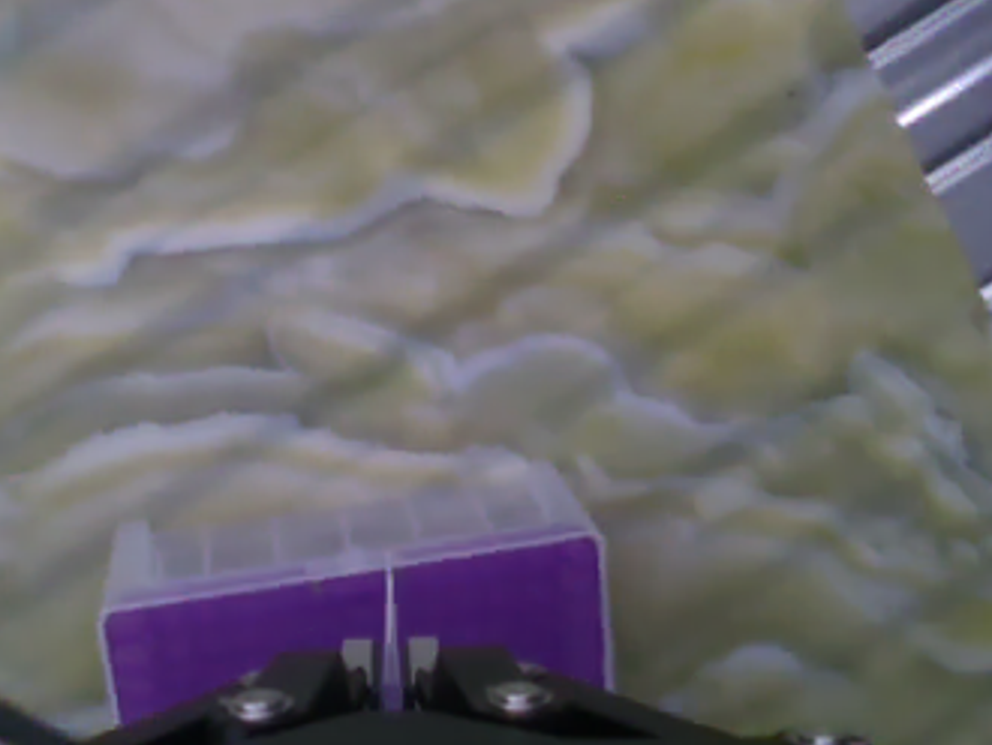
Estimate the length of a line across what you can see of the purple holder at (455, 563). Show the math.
Physical size ≈ 12.0 cm
Edge pixels: (102, 619), (602, 577)
Size in pixels = √((602 − 102)² + (619 − 577)²) = 502 px
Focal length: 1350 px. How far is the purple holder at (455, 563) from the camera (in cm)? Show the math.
Depth = focal length × physical size / size in pixels = 1350 × 12.0 / 502 = 32.3 cm
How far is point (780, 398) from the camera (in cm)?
37.6
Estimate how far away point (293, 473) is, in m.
0.361
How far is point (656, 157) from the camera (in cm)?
34.9
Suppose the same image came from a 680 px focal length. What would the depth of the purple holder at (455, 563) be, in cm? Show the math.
Depth = focal length × physical size / size in pixels = 680 × 12.0 / 502 = 16.3 cm
